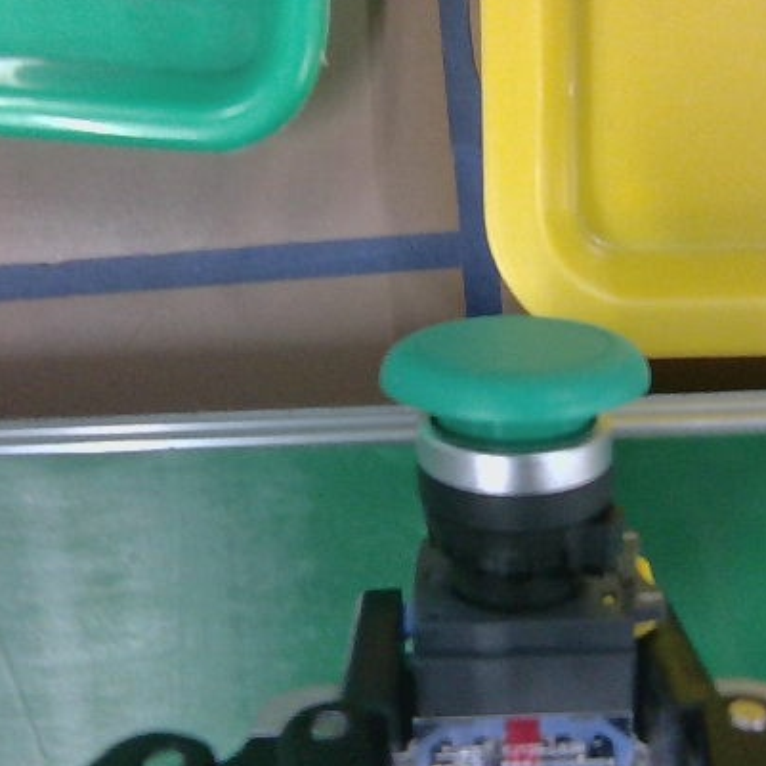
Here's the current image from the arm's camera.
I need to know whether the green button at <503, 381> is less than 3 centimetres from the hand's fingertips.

no

